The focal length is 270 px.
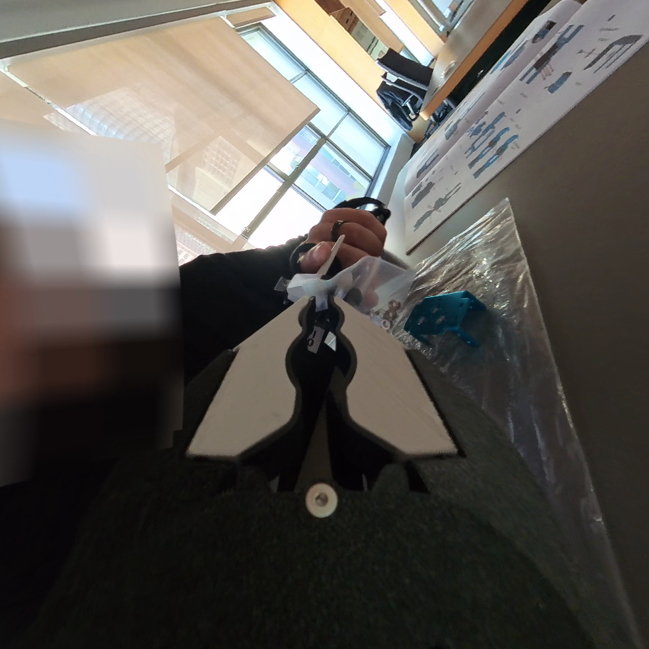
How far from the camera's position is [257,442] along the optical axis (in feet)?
0.215

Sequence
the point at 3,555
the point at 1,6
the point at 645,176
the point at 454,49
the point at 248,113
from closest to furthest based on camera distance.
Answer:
the point at 645,176 < the point at 3,555 < the point at 454,49 < the point at 1,6 < the point at 248,113

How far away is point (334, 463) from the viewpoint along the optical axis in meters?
0.251

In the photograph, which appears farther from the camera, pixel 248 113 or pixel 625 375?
pixel 248 113

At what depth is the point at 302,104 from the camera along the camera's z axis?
10.235 feet

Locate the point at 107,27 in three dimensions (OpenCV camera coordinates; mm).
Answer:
(-1592, -2171, 2005)

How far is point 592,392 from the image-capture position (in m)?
0.121

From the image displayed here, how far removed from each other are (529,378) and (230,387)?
15.2cm

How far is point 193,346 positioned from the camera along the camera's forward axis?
0.381 metres

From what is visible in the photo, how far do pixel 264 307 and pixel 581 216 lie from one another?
37.2cm

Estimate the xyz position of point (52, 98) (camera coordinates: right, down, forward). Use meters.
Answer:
(-1.657, -1.371, 1.662)

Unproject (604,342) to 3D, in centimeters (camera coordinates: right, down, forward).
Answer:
(12.9, 0.8, 12.8)

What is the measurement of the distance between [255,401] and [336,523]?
3.7 centimetres

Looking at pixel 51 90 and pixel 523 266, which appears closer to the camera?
pixel 523 266

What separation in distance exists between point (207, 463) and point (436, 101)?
118.3 cm

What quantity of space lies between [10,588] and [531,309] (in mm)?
451

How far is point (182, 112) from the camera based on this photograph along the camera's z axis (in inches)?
84.61

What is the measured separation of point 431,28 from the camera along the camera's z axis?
14.284 feet

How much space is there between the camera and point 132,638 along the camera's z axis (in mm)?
37

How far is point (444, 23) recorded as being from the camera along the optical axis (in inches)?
176.64

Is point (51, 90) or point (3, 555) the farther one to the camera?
point (51, 90)

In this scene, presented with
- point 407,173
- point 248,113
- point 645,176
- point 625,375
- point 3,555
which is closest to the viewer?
point 625,375

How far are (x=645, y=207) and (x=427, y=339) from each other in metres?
0.144
